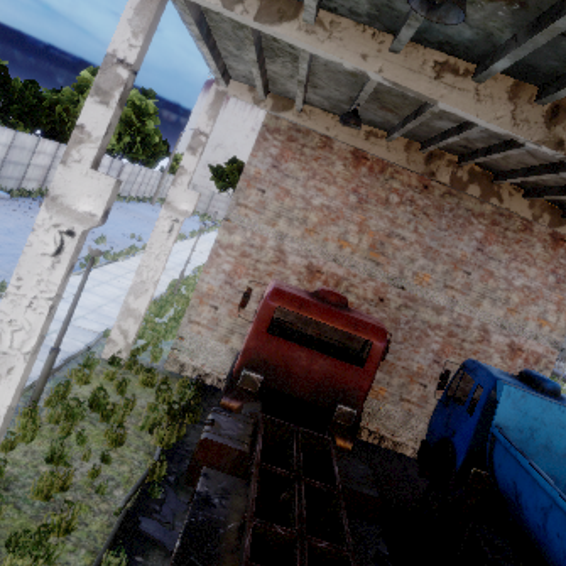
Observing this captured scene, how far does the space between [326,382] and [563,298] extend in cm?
837

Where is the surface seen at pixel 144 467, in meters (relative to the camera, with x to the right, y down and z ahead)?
(-2.44, 3.27, 10.82)

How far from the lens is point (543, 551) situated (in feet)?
29.5

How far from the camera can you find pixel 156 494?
390 inches

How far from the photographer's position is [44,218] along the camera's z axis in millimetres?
7577

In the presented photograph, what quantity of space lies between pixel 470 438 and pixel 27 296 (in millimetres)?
8511

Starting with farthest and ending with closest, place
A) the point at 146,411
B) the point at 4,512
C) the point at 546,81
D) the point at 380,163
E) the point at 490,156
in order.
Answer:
the point at 380,163
the point at 146,411
the point at 490,156
the point at 4,512
the point at 546,81

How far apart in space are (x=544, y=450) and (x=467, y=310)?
5629 mm

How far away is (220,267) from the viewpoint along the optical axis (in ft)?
50.7

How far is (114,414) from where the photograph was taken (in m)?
12.0

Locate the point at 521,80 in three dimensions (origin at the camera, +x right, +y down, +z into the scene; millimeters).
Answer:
(3519, -2985, 7303)

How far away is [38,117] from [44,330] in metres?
35.0

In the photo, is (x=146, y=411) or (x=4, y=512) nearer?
(x=4, y=512)

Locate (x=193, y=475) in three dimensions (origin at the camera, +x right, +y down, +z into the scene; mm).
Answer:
(-1359, 3007, 9412)

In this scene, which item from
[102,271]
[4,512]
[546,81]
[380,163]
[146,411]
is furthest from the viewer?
[102,271]

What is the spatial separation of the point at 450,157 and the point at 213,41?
7.14m

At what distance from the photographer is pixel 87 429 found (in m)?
11.4

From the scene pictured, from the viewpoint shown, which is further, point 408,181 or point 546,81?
point 408,181

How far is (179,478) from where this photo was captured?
1086 centimetres

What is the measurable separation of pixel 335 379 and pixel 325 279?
166 inches

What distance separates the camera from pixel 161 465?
1062 cm

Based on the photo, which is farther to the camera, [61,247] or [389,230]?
[389,230]

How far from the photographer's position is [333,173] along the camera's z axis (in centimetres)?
1504
